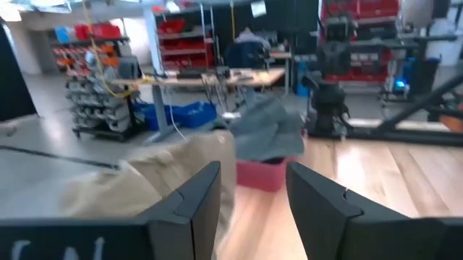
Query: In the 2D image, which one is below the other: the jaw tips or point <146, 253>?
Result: point <146, 253>
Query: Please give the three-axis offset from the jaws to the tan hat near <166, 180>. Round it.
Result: left 9 centimetres, down 9 centimetres, forward 14 centimetres
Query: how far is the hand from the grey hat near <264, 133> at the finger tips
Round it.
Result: approx. 44 centimetres
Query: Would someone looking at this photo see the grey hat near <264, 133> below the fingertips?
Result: no
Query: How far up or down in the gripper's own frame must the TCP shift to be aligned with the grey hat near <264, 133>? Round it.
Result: down 13 centimetres
